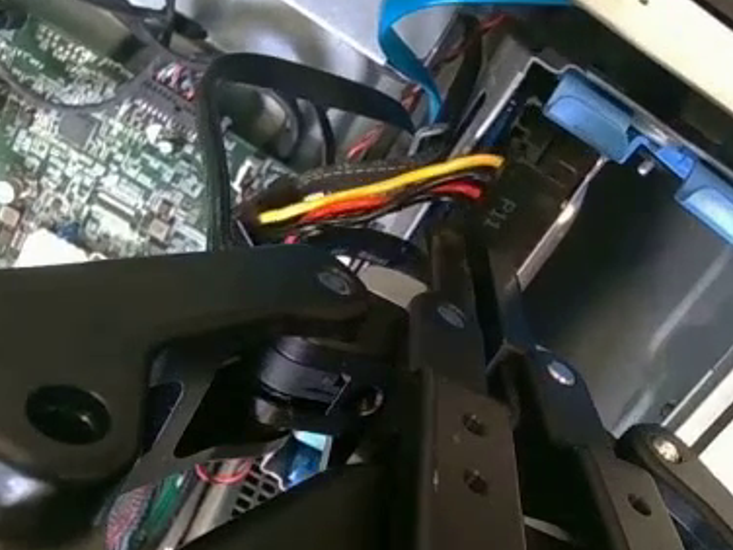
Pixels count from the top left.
* **less depth (pixel (x=542, y=26) vs pixel (x=548, y=398)):** pixel (x=548, y=398)
* **viewer distance to pixel (x=406, y=334):** 11.2 cm
* **camera-nearest of pixel (x=195, y=240) and pixel (x=718, y=59):** pixel (x=718, y=59)
* **depth of pixel (x=14, y=236):** 31.2 cm
* **viewer distance to pixel (x=49, y=84):** 28.9 cm
